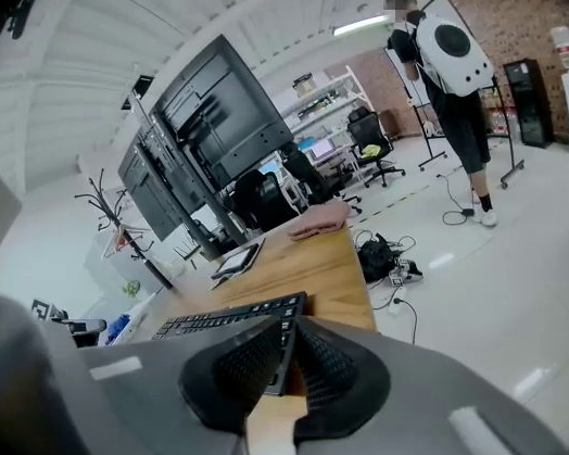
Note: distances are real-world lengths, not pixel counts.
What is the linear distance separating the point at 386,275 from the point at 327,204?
0.85m

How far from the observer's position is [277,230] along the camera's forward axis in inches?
21.88

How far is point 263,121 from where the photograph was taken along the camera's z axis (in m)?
0.65

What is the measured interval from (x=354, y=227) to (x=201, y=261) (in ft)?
6.59

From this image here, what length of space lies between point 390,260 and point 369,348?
1.09 metres

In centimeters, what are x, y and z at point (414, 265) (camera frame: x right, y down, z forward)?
(75.5, 21.1, 78.0)

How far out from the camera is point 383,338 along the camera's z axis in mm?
65

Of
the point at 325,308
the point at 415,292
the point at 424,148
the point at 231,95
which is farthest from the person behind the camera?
the point at 424,148

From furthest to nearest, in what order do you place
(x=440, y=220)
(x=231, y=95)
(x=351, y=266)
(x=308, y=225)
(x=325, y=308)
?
(x=440, y=220) > (x=231, y=95) > (x=308, y=225) > (x=351, y=266) > (x=325, y=308)

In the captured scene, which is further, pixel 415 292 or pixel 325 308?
pixel 415 292

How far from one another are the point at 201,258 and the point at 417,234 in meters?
2.43

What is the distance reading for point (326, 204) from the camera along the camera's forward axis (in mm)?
452

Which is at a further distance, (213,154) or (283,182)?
(283,182)

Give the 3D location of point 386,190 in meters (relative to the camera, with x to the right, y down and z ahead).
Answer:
(1.351, -0.515, 1.963)

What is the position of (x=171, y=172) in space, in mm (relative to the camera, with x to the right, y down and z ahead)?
(-581, -291, 740)

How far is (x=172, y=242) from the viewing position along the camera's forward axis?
6.812 feet

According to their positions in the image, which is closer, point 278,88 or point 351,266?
point 351,266

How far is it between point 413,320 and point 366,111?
9.053 feet

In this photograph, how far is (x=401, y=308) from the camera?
695 mm

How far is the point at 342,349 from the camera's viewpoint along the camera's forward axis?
64 millimetres

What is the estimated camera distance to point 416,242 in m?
1.00

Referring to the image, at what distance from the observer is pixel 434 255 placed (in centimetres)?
81.3

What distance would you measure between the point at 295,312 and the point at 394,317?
851 millimetres
